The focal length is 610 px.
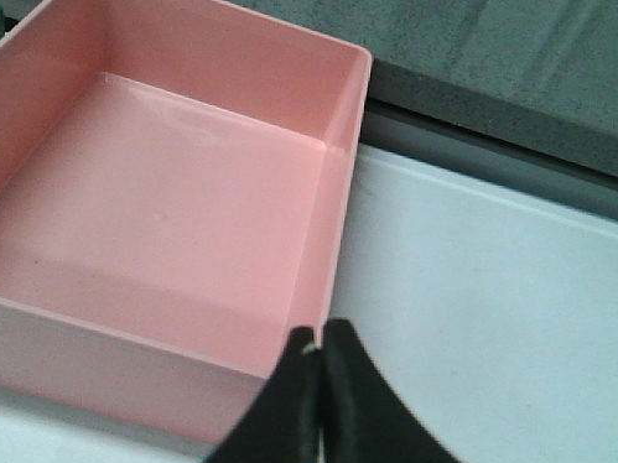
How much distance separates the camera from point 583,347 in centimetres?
49.1

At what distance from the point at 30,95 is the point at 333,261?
0.260 meters

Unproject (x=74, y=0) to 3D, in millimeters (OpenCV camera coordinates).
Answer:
(-178, -176, 462)

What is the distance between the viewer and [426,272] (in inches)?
19.55

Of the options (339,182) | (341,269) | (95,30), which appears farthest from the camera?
(95,30)

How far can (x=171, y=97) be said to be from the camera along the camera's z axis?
55.0cm

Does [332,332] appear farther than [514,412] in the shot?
No

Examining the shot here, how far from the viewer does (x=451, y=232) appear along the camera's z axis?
53.8 centimetres

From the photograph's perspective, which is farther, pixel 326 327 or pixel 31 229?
pixel 31 229

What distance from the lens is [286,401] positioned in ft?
0.282

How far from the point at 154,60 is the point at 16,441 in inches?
12.90

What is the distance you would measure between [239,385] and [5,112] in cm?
25.5

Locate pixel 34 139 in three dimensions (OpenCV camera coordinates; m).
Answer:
(-0.206, -0.069, 0.460)

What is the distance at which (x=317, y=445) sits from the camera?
86mm

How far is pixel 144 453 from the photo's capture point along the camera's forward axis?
34.7 centimetres

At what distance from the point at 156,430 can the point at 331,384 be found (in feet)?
0.963

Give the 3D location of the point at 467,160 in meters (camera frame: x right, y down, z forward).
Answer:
(0.153, -0.069, 0.584)

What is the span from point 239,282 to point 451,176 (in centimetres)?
26.1

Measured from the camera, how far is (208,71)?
0.532 metres

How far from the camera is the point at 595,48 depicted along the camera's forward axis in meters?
0.657

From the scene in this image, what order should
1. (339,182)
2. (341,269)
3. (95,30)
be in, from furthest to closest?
(95,30) > (341,269) > (339,182)

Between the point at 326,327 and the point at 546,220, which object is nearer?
the point at 326,327

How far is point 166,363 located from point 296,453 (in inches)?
8.97
